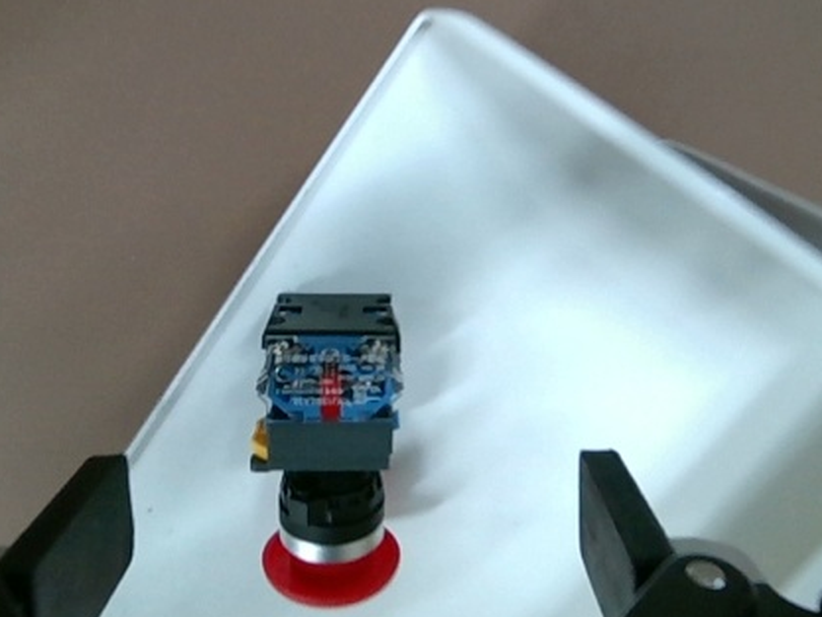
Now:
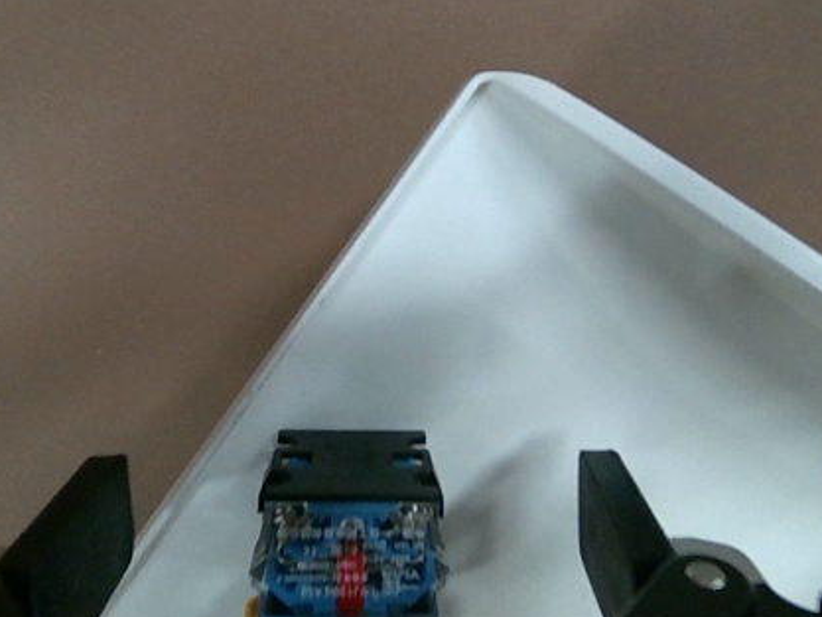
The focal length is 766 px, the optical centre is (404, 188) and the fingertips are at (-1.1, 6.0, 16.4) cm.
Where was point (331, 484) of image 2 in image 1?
[315, 324]
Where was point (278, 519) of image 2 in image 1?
[276, 351]
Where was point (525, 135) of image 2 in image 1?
[462, 63]
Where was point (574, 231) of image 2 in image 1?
[505, 140]
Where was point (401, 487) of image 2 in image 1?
[366, 326]
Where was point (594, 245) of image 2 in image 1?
[526, 149]
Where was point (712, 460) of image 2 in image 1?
[621, 320]
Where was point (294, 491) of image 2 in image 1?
[286, 328]
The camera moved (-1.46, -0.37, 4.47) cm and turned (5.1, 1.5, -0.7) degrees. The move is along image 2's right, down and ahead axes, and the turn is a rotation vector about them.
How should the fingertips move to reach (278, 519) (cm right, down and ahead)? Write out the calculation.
Same point in image 1: (276, 351)
Lens distortion: small
Without the rotation = (276, 351) rotated by (-5.1, -1.5, 0.7) degrees = (250, 423)
Shift in y = 423 - 519 = -96 px
Pixels from centre = 423 - 188 = 235 px
Depth = (focal length * move down - pixels from centre * move ahead) / shift = (766 * (-0.37) - 235 * 4.47) / (-96) = (-283.42 - 1050.45) / (-96) = -1333.87 / (-96) = 13.9 cm
Right of the camera = (x - centre x) * depth / focal length = (278 - 404) * 13.9 / 766 = -2.3 cm
Down from the camera = (y - centre y) * depth / focal length = (519 - 188) * 13.9 / 766 = 6.0 cm
From the fingertips = (right, down, depth) - fingertips = (-2.3, 6.0, 13.9) - (-1.1, 6.0, 16.4) = (-1.2, 0.0, -2.5) cm
Between the fingers? yes
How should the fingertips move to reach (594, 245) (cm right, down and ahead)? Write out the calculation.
Same point in image 1: (526, 149)
Lens distortion: small
Without the rotation = (526, 149) rotated by (-5.1, -1.5, 0.7) degrees = (506, 219)
Shift in x = 506 - 594 = -88 px
Pixels from centre = 506 - 404 = 102 px
Depth = (focal length * move right - pixels from centre * move ahead) / shift = (766 * (-1.46) - 102 * 4.47) / (-88) = (-1118.36 - 455.94) / (-88) = -1574.3 / (-88) = 17.9 cm
Right of the camera = (x - centre x) * depth / focal length = (594 - 404) * 17.9 / 766 = 4.4 cm
Down from the camera = (y - centre y) * depth / focal length = (245 - 188) * 17.9 / 766 = 1.3 cm
From the fingertips = (right, down, depth) - fingertips = (4.4, 1.3, 17.9) - (-1.1, 6.0, 16.4) = (5.5, -4.7, 1.5) cm
Between the fingers? no
